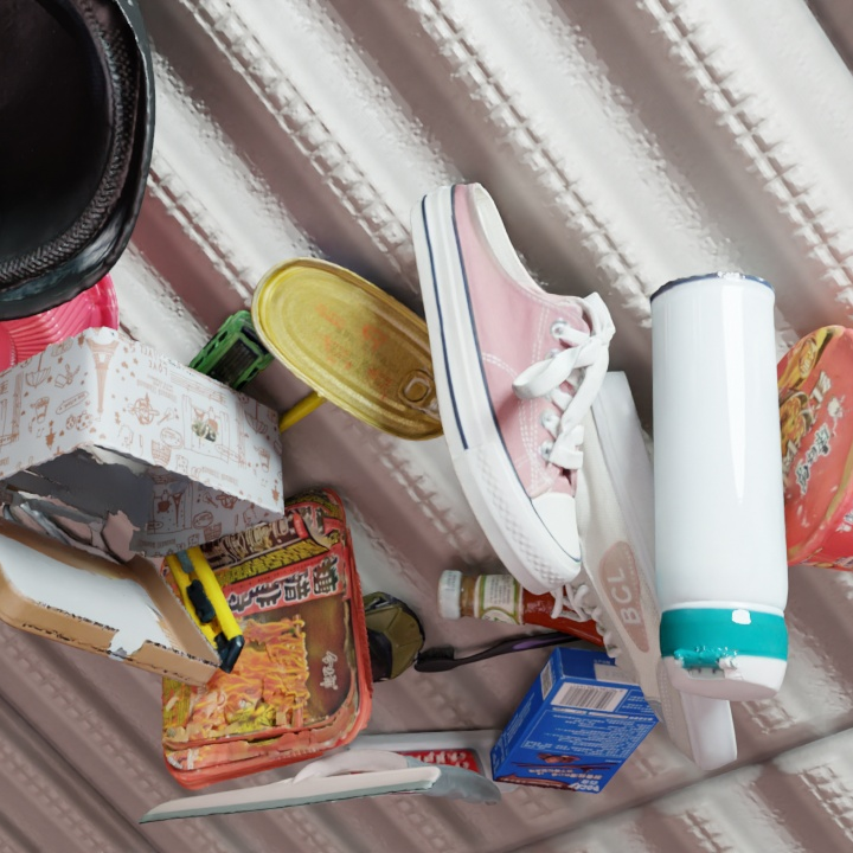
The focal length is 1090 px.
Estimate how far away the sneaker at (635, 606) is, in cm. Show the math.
Opposite edges: (605, 377), (728, 764)
Real size parallel to the image plane ≈ 24.5 cm
Size in pixels = sqrt((728 - 605)^2 + (764 - 377)^2) = 406 px
Distance from the camera = focal length * real size / size in pixels = 1090 * 24.5 / 406 = 65.8 cm
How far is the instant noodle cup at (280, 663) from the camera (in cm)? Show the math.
Opposite edges: (290, 497), (288, 764)
Real size parallel to the image plane ≈ 18.9 cm
Size in pixels = sqrt((290 - 288)^2 + (764 - 497)^2) = 267 px
Distance from the camera = focal length * real size / size in pixels = 1090 * 18.9 / 267 = 77.2 cm
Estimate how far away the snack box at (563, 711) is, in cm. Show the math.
Opposite edges: (604, 652), (521, 785)
Real size parallel to the image plane ≈ 11.0 cm
Size in pixels = sqrt((604 - 521)^2 + (785 - 652)^2) = 157 px
Distance from the camera = focal length * real size / size in pixels = 1090 * 11.0 / 157 = 76.4 cm
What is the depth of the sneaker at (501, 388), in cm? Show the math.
Opposite edges: (478, 184), (543, 593)
Real size parallel to the image plane ≈ 23.0 cm
Size in pixels = sqrt((543 - 478)^2 + (593 - 184)^2) = 414 px
Distance from the camera = focal length * real size / size in pixels = 1090 * 23.0 / 414 = 60.6 cm
